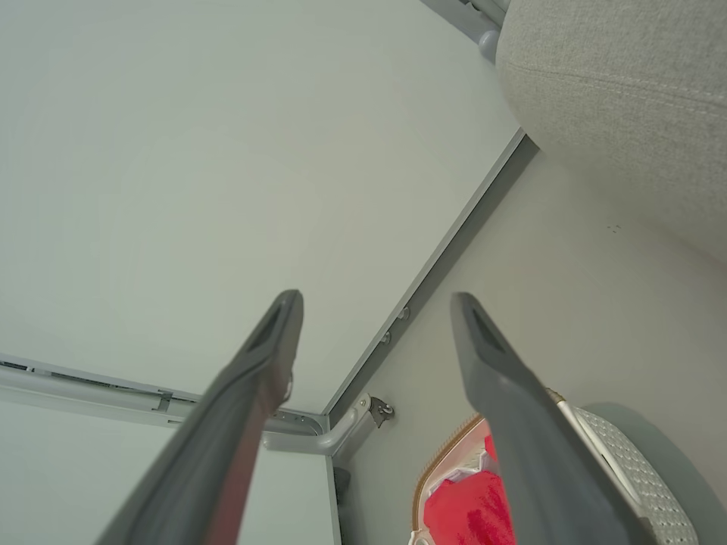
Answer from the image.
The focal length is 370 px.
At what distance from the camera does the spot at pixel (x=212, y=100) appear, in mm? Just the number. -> 578
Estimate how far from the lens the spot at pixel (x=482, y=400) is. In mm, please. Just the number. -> 84
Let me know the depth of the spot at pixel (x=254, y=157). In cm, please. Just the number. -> 63.7
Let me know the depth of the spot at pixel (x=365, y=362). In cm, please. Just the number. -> 96.3
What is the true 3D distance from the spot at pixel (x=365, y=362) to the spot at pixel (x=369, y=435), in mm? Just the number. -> 182
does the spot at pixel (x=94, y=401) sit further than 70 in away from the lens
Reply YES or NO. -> NO.
